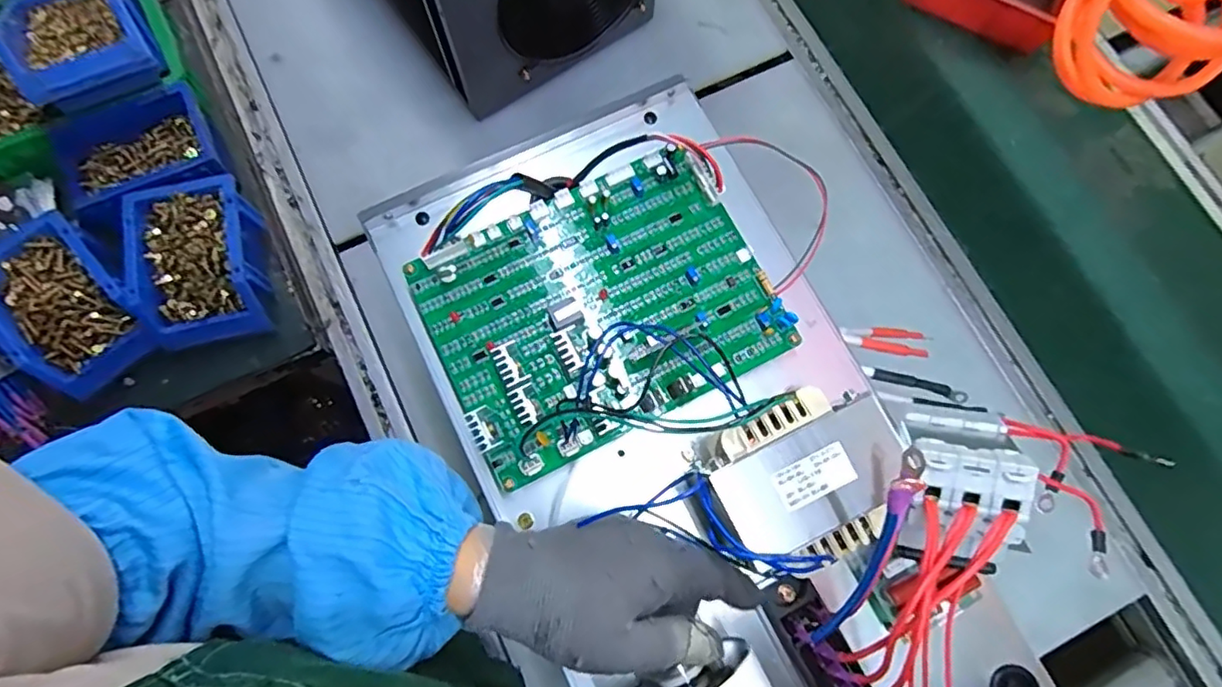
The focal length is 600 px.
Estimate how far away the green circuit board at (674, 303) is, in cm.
37.8
